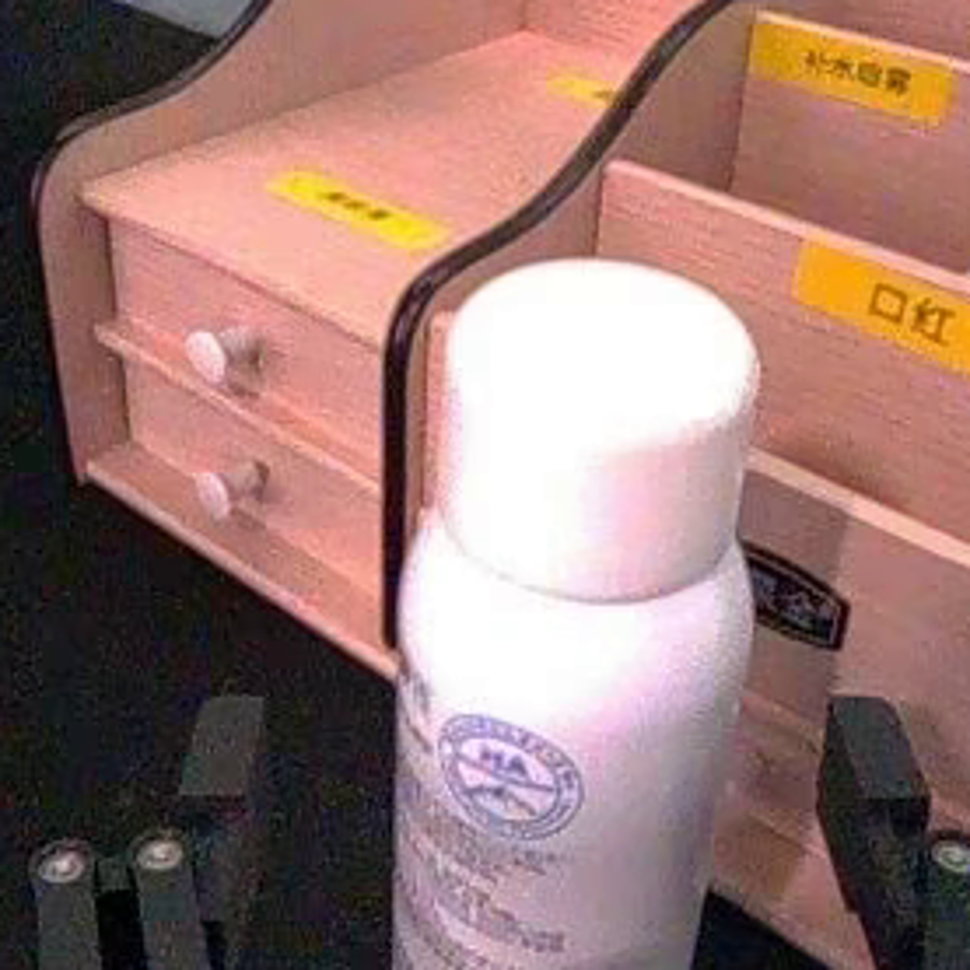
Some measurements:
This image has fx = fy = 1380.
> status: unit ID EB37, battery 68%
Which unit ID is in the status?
The unit ID is EB37.
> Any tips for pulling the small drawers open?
Grip the knob and pull straight out, gently.
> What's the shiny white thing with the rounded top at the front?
It's a white bottle with a cap on, possibly a spray can.
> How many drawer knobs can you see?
Two knobs.
> Could you tell me the width of the round blue logo at (509,779) (inches)? Just the number.
0.7
